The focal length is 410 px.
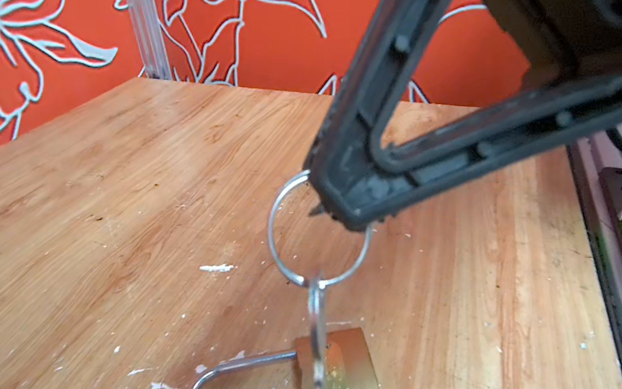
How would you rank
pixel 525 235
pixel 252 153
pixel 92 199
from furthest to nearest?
1. pixel 252 153
2. pixel 92 199
3. pixel 525 235

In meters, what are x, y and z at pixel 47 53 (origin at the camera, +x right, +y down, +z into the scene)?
(-0.408, -0.205, 0.644)

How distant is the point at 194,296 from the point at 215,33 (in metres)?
0.571

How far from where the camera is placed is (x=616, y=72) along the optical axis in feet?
0.250

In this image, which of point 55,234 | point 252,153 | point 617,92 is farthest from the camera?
point 252,153

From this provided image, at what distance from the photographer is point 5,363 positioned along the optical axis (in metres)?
0.290

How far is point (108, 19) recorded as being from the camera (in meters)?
0.737

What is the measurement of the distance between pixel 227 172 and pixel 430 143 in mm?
412

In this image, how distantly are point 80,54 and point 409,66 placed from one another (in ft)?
2.506

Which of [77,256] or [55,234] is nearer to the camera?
[77,256]

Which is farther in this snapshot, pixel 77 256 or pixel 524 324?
pixel 77 256

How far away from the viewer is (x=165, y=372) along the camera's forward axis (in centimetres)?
27.5

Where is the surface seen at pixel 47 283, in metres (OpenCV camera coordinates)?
(-0.221, 0.070, 0.351)

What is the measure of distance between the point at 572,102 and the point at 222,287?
29.7 cm

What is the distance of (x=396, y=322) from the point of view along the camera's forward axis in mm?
293

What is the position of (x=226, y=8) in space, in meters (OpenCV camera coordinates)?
(-0.150, -0.311, 0.733)

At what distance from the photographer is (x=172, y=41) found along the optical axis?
31.89 inches

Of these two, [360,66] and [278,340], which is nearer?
[360,66]

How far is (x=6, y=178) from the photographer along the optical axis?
19.63 inches

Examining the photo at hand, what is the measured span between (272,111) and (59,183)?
0.946 feet

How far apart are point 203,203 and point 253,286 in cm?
13.4

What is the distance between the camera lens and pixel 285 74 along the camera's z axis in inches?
29.72

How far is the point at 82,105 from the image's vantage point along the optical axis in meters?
0.675
